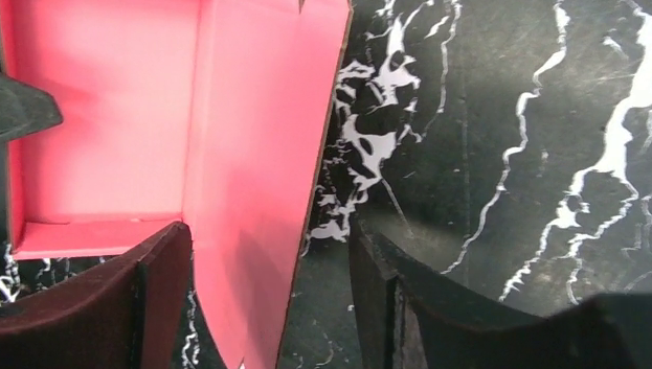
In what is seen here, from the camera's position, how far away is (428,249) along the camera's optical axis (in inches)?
8.96

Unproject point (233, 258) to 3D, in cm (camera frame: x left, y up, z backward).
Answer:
(3.4, -2.7, -16.5)

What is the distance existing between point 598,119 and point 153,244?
0.595 feet

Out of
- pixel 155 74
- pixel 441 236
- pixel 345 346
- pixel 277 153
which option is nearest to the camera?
pixel 277 153

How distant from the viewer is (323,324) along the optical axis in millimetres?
254

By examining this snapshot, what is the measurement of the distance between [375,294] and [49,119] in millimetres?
142

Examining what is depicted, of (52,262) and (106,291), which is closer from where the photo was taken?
(106,291)

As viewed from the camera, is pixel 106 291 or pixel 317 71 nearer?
pixel 106 291

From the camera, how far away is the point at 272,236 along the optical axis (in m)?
0.133

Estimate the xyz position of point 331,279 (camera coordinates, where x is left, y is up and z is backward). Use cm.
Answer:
(-0.2, -5.1, -24.7)

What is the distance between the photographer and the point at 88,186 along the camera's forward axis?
0.671 feet

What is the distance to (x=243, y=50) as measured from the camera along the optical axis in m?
0.153

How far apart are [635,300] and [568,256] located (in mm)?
194

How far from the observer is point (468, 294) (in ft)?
0.289

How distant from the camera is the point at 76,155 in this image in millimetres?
196

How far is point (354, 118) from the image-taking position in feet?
0.745

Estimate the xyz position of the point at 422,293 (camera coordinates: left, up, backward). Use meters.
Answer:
(-0.018, -0.020, -0.086)

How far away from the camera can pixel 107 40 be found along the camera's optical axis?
0.594ft

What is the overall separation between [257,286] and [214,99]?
8.2cm

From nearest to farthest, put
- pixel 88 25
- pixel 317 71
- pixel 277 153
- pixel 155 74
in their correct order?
pixel 317 71
pixel 277 153
pixel 88 25
pixel 155 74

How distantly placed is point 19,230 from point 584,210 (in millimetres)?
247

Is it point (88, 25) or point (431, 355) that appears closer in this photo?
point (431, 355)

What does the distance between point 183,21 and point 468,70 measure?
12.8 cm
